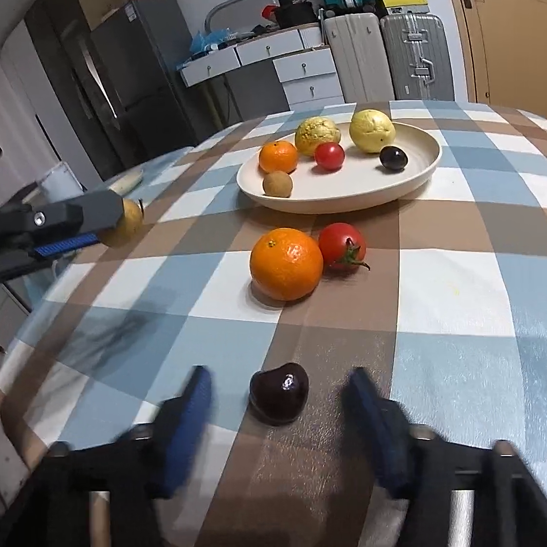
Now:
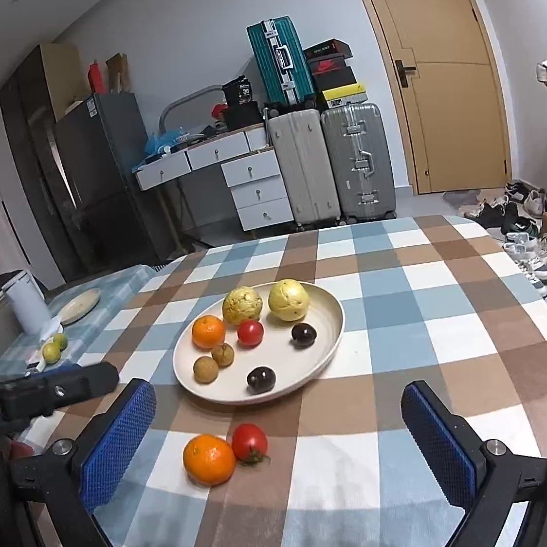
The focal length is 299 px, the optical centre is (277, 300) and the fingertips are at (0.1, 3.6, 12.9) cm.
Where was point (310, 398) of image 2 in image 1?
[409, 214]
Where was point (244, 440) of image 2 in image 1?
[335, 240]
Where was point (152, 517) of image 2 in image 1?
[198, 346]
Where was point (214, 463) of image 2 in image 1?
[296, 262]
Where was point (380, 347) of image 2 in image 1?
[477, 182]
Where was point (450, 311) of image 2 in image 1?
[541, 172]
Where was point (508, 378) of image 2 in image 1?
out of view
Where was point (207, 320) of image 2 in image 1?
[278, 143]
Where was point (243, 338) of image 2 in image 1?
[322, 159]
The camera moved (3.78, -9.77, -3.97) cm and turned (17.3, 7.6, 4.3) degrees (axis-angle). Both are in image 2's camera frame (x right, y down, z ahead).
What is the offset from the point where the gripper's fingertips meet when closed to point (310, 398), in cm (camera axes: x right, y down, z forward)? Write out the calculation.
In image 1: (409, 214)
Lens distortion: too large to triangulate
Depth by eye ≈ 26.6 cm
Right of the camera ≈ 3.1 cm
Down from the camera ≈ 9.1 cm
Offset = (right, down, depth) - fingertips = (3.1, 9.1, 26.6) - (0.1, 3.6, 12.9) = (3.0, 5.5, 13.7) cm
Is that point where the fingertips would close? no
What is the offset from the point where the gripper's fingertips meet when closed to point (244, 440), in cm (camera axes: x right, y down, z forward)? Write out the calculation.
In image 1: (335, 240)
Lens distortion: too large to triangulate
Depth by eye ≈ 21.6 cm
Right of the camera ≈ -2.6 cm
Down from the camera ≈ 11.1 cm
Offset = (right, down, depth) - fingertips = (-2.6, 11.1, 21.6) - (0.1, 3.6, 12.9) = (-2.7, 7.5, 8.7) cm
Is that point where the fingertips would close? no
